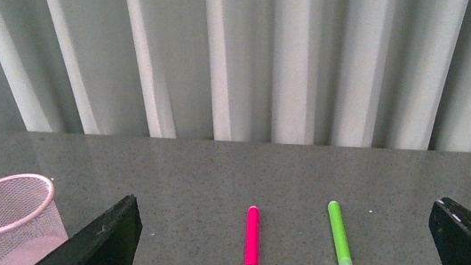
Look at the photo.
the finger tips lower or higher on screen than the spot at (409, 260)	higher
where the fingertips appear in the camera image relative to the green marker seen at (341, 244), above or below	above
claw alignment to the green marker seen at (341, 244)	102 mm to the right, 265 mm down
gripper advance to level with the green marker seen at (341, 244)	223 mm
